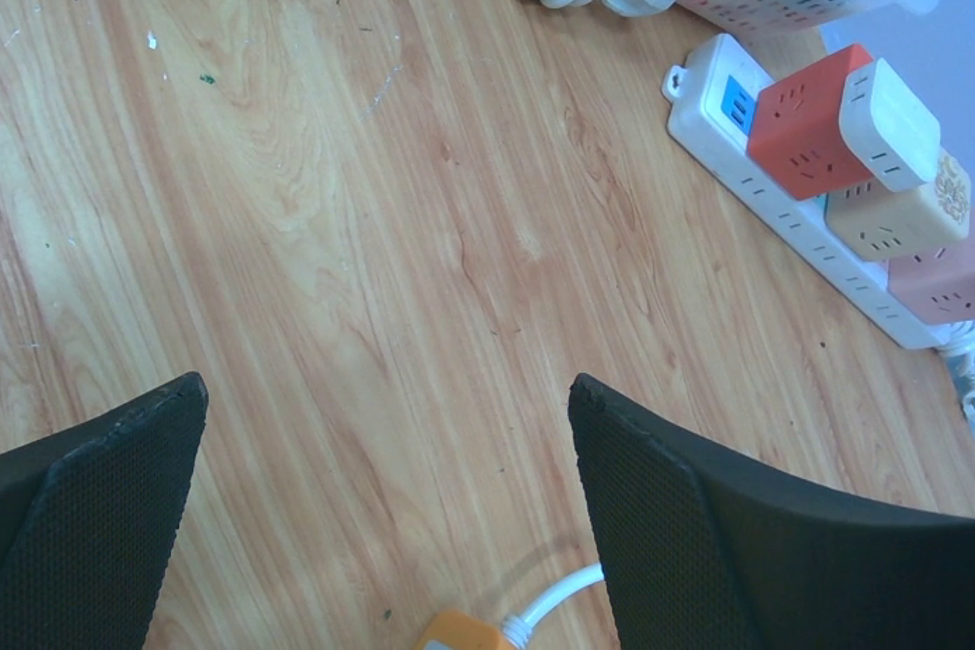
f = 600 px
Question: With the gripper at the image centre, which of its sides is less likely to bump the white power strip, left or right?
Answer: Left

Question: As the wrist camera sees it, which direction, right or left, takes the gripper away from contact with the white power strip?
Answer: Left

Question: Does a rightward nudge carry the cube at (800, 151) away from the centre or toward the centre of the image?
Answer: Away from the centre

